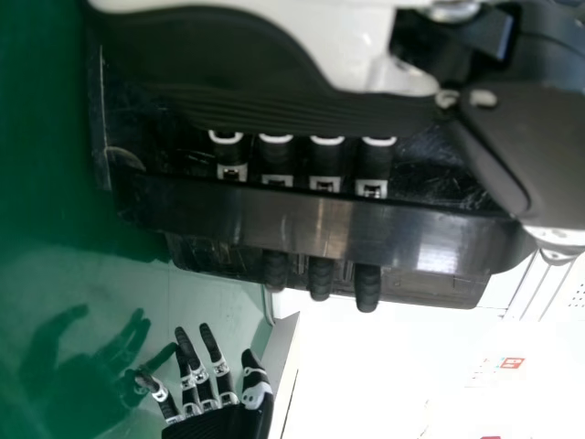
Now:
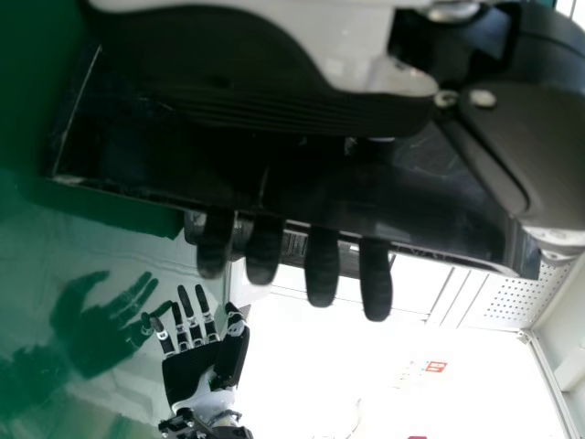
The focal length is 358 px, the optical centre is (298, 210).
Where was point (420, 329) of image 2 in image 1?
[495, 326]
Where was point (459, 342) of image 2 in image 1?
[539, 336]
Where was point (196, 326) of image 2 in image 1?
[205, 382]
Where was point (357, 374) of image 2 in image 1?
[424, 376]
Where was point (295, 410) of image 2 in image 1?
[356, 415]
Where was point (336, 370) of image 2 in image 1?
[401, 373]
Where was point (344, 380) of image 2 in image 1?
[409, 383]
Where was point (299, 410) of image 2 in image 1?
[360, 414]
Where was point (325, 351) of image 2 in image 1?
[388, 354]
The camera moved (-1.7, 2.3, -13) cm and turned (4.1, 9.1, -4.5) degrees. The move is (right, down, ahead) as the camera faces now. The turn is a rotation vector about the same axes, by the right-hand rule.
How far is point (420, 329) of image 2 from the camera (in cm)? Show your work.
Same point in image 1: (495, 326)
Lens distortion: too large to triangulate
Depth by eye ~ 83.6 cm
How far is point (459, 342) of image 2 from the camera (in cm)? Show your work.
Same point in image 1: (539, 336)
Lens distortion: too large to triangulate
Depth by eye ~ 85.6 cm
